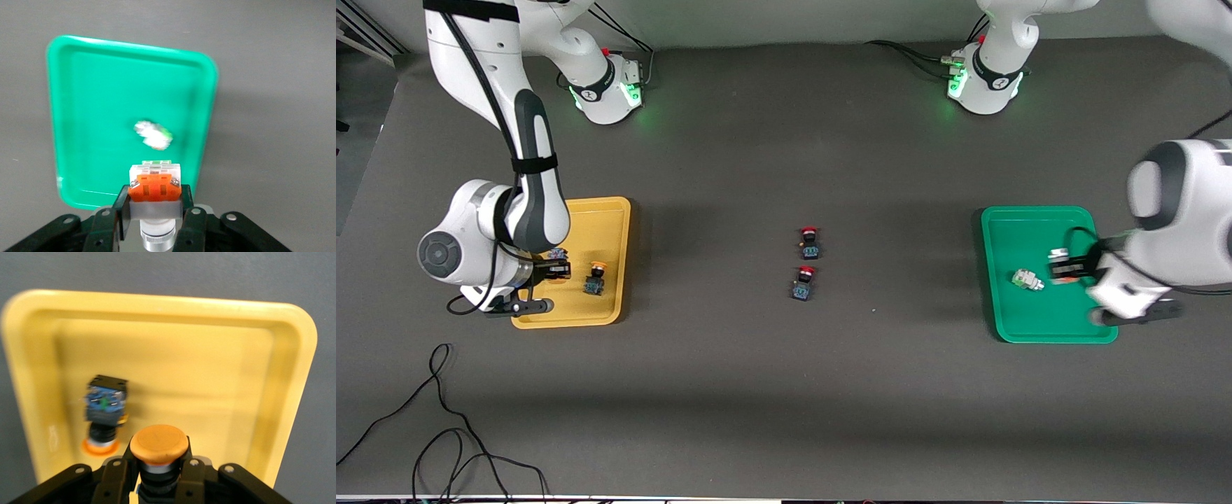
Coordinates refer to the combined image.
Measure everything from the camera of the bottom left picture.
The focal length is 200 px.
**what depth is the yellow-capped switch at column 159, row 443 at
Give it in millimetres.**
Roughly 128 mm

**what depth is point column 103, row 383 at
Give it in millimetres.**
Roughly 193 mm

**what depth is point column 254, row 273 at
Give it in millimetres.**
Roughly 184 mm

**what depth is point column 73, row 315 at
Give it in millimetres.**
Roughly 181 mm

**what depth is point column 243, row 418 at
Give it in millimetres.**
Roughly 235 mm

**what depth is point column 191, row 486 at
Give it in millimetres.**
Roughly 89 mm

